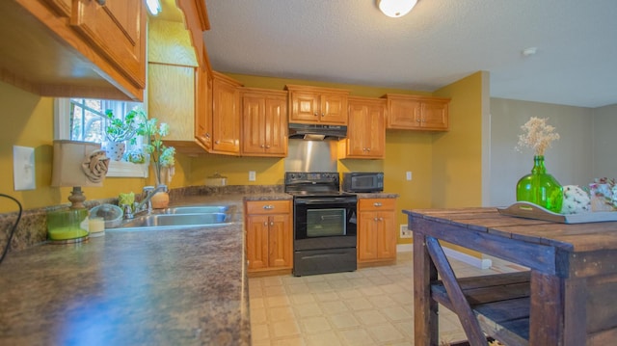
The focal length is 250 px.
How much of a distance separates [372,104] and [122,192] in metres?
2.83

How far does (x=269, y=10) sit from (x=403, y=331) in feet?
8.42

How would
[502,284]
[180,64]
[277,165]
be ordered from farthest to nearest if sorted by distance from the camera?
[277,165] → [180,64] → [502,284]

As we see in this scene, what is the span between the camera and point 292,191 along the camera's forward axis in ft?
10.5

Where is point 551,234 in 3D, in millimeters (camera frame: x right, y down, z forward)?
(783, 199, 815)

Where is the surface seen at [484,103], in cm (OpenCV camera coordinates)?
(208, -82, 300)

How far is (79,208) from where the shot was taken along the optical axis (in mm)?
920

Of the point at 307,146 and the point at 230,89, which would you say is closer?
the point at 230,89

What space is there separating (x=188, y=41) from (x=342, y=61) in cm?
163

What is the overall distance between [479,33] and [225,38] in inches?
90.2

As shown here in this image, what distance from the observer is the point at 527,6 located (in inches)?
74.2

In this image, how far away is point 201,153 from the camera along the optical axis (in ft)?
8.99

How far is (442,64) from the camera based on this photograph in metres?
2.86

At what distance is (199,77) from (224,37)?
690mm

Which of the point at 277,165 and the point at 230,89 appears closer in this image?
the point at 230,89

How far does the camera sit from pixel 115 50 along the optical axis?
62 centimetres

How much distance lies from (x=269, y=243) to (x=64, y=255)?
2.09 metres

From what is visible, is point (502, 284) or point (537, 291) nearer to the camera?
point (537, 291)

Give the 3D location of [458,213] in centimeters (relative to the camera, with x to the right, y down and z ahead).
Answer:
(77, 21, 130)

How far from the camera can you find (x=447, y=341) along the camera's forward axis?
166 cm

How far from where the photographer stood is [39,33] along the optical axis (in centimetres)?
49

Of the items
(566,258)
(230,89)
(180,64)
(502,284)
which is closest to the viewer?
(566,258)

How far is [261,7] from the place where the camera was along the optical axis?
1.93m
